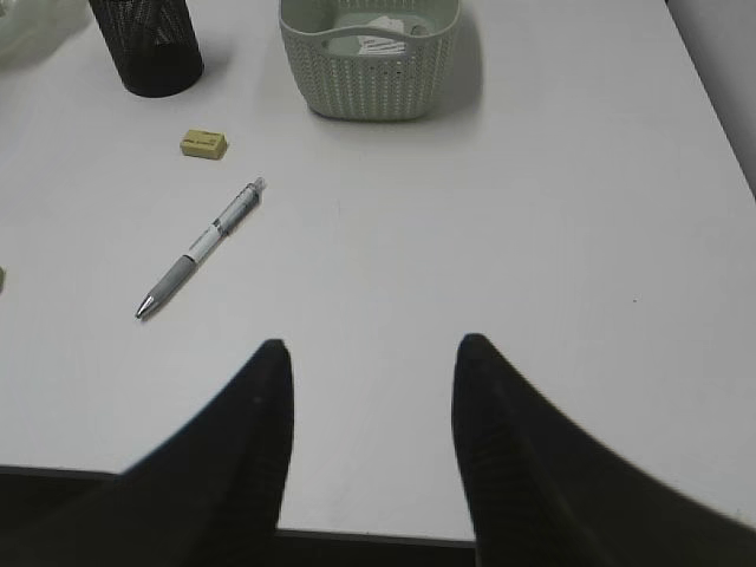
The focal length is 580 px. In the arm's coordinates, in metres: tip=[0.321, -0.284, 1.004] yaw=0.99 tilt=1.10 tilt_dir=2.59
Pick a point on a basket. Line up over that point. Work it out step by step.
Basket: pixel (371, 71)
Spot straight below the gripper: below the picture
Error right in the picture ~ -0.005 m
Error up in the picture ~ 0.357 m
Picture right, in the arm's axes = (cos(yaw), sin(yaw)) = (cos(0.99), sin(0.99)) = (0.549, 0.836)
Picture up, in the arm's axes = (-sin(yaw), cos(yaw)) = (-0.836, 0.549)
Move = error right * picture right + error up * picture up = -0.005 * (0.549, 0.836) + 0.357 * (-0.836, 0.549) = (-0.301, 0.192) m
New position = tip + move = (0.321, -0.284) + (-0.301, 0.192) = (0.020, -0.092) m
Length of the move = sqrt((-0.301)**2 + 0.192**2) = 0.357 m
Lined up before moving (within 0.02 m)? 0.357 >= 0.02, so no
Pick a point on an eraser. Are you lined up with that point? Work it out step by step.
Eraser: pixel (204, 144)
Spot straight below the gripper: below the picture
Error right in the picture ~ -0.147 m
Error up in the picture ~ 0.328 m
Picture right, in the arm's axes = (cos(yaw), sin(yaw)) = (cos(0.99), sin(0.99)) = (0.549, 0.836)
Picture up, in the arm's axes = (-sin(yaw), cos(yaw)) = (-0.836, 0.549)
Move = error right * picture right + error up * picture up = -0.147 * (0.549, 0.836) + 0.328 * (-0.836, 0.549) = (-0.355, 0.057) m
New position = tip + move = (0.321, -0.284) + (-0.355, 0.057) = (-0.034, -0.227) m
Length of the move = sqrt((-0.355)**2 + 0.057**2) = 0.360 m
Lined up (within 0.02 m)? 0.360 >= 0.02, so no
